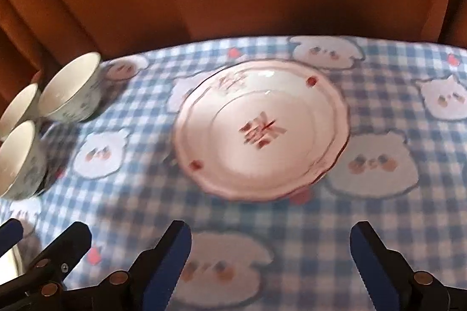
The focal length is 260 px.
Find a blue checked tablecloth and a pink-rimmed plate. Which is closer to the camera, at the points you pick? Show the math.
Blue checked tablecloth: pixel (441, 206), depth: about 21.6 cm
Pink-rimmed plate: pixel (261, 132), depth: about 27.4 cm
Depths: 21.6 < 27.4
Closer: blue checked tablecloth
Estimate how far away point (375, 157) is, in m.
0.25
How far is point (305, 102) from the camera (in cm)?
28.0
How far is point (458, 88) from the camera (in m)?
0.29
